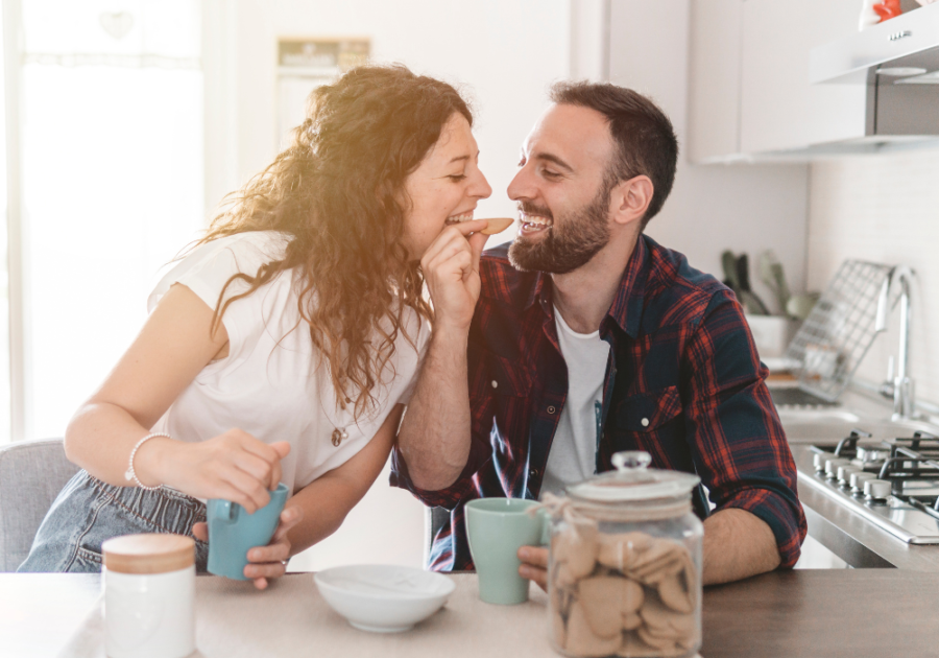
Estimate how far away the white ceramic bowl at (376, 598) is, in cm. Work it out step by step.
Edges: (318, 589), (454, 589)
Real size ≈ 13.3 cm
Size in the image = 454 − 318 = 136 px
Focal length ≈ 870 px
Depth = focal length × real size / size in the image = 870 × 13.3 / 136 = 85.1 cm
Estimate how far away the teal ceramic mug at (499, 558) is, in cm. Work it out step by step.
Edges: (506, 498), (506, 605)
Real size ≈ 11.2 cm
Size in the image = 605 − 498 = 107 px
Depth = focal length × real size / size in the image = 870 × 11.2 / 107 = 91.1 cm
